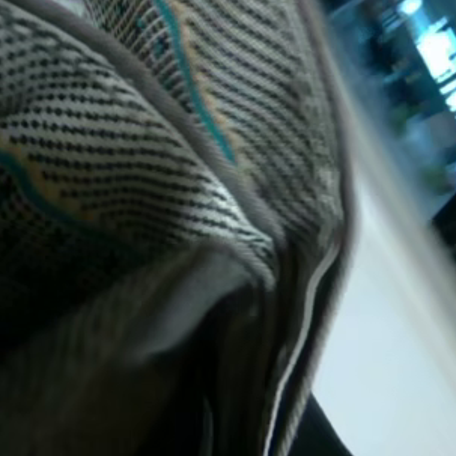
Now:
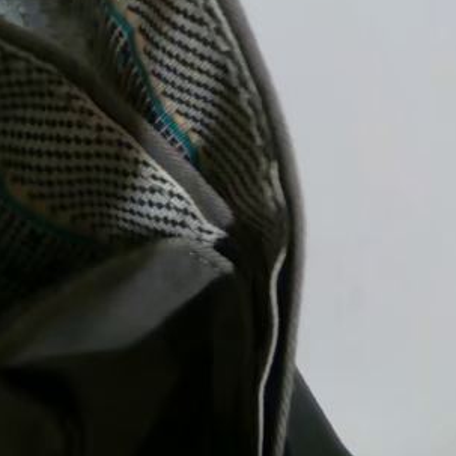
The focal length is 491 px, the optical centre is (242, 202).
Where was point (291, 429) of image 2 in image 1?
on the gripper
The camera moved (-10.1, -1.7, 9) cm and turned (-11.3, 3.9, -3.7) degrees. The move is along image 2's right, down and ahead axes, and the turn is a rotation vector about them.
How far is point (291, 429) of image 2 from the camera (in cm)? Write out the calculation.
Same point in image 1: it moves with the camera, so can't triangulate
Depth: about 6.3 cm
